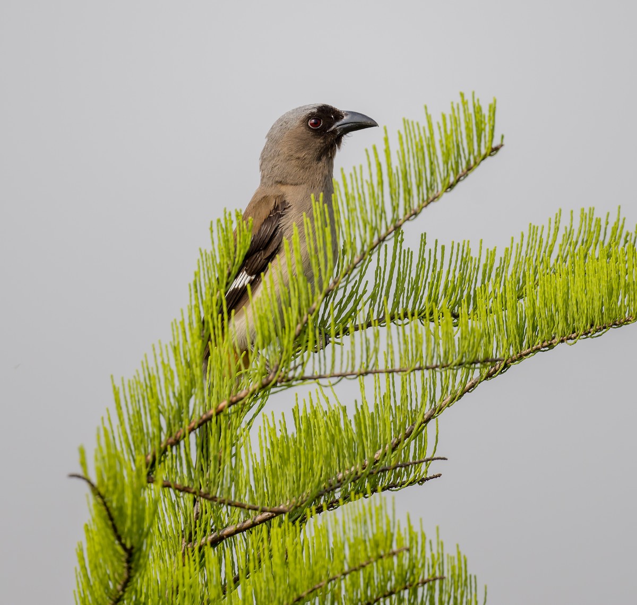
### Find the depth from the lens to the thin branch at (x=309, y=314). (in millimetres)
The camera is 677 millimetres from the thin branch at (x=309, y=314).

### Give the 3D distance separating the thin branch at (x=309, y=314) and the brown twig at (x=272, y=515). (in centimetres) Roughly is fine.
approx 14 centimetres

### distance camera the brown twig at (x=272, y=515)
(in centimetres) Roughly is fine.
Roughly 72 centimetres from the viewpoint.

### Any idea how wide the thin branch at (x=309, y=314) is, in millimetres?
roughly 5 millimetres

